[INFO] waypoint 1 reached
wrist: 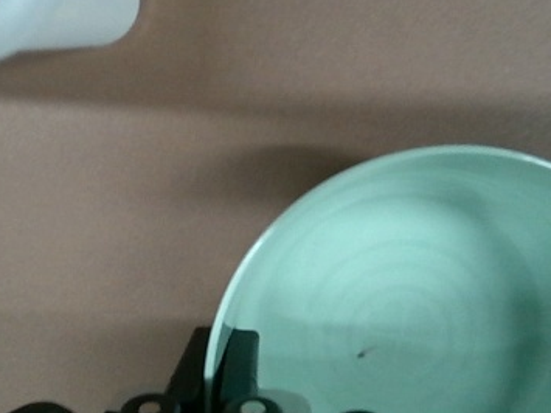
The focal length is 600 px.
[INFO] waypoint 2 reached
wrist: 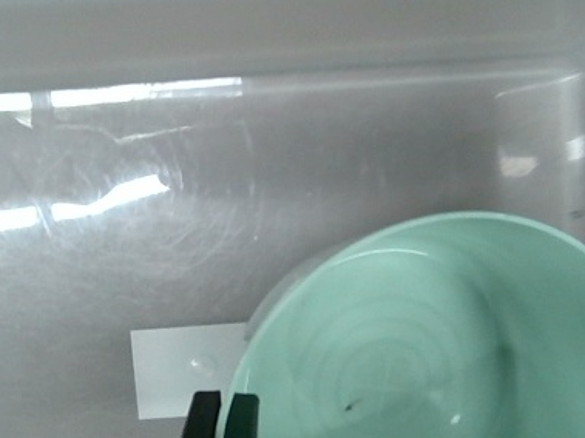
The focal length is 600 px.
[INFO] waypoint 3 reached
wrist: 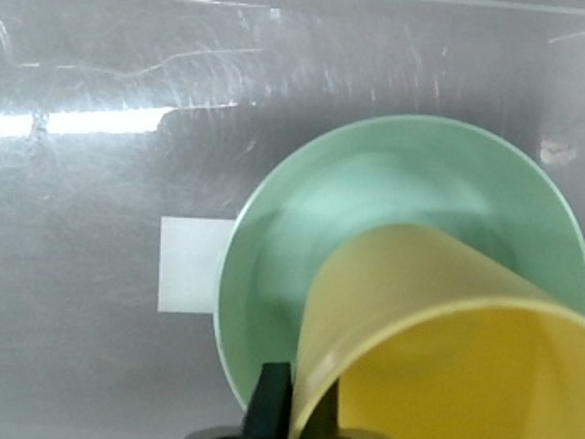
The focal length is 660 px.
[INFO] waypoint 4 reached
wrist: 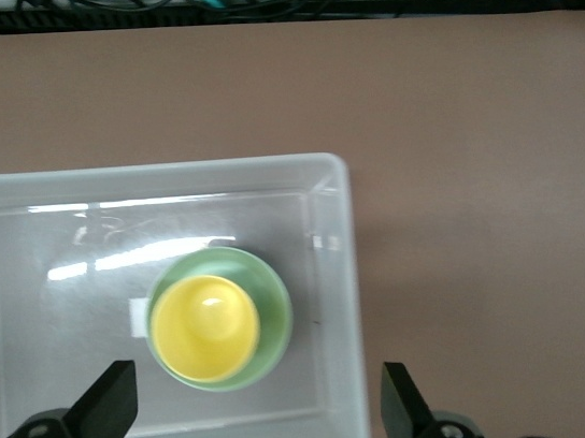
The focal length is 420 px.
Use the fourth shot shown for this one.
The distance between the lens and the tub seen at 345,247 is 30.6 cm.
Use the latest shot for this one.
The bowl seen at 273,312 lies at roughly 34.5 cm from the camera.
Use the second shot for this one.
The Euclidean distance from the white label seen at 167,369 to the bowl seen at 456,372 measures 10.7 cm.
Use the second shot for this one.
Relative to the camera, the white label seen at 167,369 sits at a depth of 22.9 cm.
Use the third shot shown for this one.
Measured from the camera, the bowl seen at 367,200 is 23.6 cm away.
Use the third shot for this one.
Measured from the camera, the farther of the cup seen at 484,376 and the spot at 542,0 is the spot at 542,0.
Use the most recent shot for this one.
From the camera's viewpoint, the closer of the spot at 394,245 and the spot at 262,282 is the spot at 262,282.
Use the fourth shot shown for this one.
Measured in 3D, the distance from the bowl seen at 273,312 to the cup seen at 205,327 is 5.7 cm.
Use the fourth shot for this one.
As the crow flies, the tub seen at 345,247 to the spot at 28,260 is 28.9 cm.
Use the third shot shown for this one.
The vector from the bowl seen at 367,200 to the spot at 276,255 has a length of 3.8 cm.
